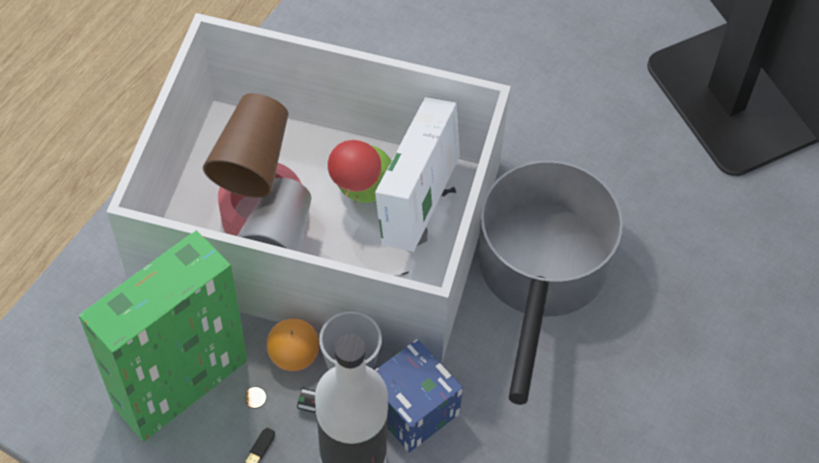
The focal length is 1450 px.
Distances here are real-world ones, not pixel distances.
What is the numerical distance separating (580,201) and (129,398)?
0.617 meters

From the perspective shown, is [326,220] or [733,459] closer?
[733,459]

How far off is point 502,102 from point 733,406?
454mm

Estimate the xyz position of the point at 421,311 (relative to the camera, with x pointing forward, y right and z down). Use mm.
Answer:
(1640, 14, 90)

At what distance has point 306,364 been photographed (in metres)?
1.705

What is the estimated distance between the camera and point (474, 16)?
201.6 cm

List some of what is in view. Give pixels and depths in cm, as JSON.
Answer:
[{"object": "bottle", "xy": [352, 408], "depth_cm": 147.8}, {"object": "coin", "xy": [254, 397], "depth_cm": 171.1}]

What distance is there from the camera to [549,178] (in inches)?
71.25

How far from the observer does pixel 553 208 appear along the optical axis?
1853 mm

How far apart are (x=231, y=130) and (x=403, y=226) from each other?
0.758ft

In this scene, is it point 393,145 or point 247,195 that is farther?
point 393,145

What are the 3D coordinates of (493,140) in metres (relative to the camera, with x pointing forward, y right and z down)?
(1.704, 0.098, -0.107)

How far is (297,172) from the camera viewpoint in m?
1.874

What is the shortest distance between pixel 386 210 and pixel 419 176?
5.6cm

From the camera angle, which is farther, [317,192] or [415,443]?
[317,192]

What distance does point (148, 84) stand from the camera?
302.8cm

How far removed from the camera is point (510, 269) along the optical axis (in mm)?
1707

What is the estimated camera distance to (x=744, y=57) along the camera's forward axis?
1.832 m
